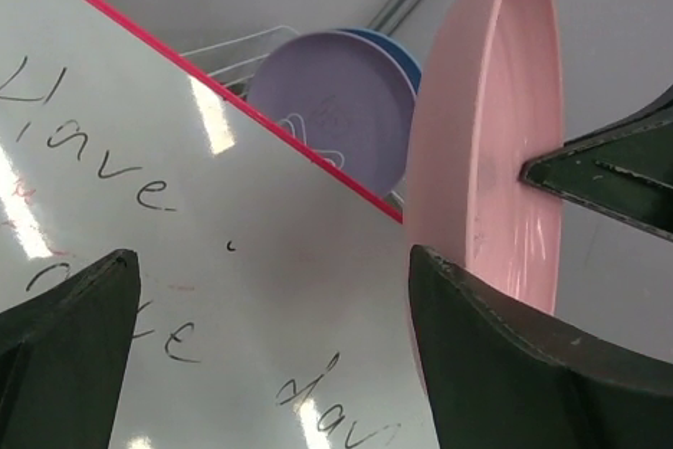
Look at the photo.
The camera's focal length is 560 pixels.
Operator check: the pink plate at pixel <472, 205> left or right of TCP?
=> Right, no doubt.
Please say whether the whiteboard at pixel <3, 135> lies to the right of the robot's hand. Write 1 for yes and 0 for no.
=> 0
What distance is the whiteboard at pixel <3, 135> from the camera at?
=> Maybe 284 mm.
